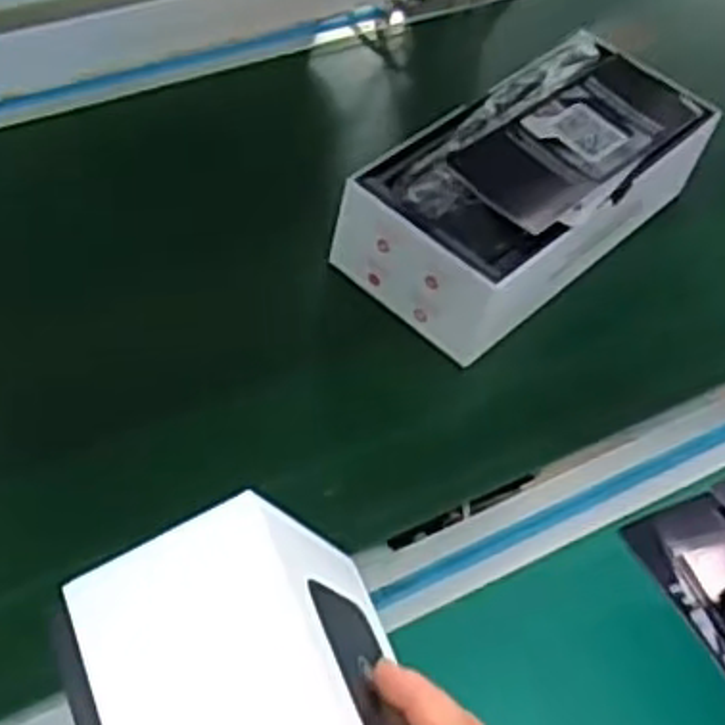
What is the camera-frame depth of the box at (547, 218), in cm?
73.9
